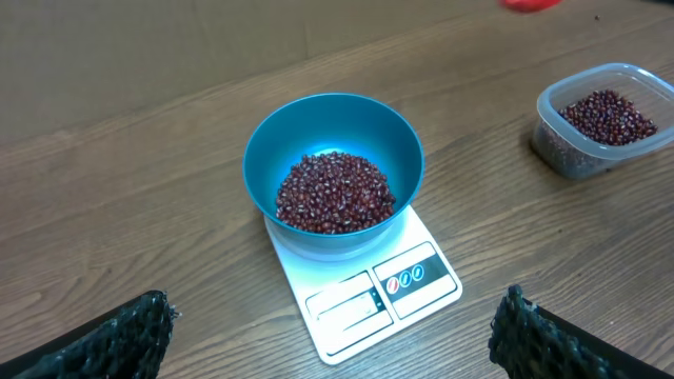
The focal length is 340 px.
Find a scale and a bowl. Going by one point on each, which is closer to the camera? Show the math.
Scale: at (371, 287), depth ≈ 33.1 cm
Bowl: at (342, 122), depth ≈ 38.1 cm
Comparison: 33.1 < 38.1
Closer: scale
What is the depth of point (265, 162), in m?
0.350
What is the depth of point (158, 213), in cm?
40.9
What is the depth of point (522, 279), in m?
0.352
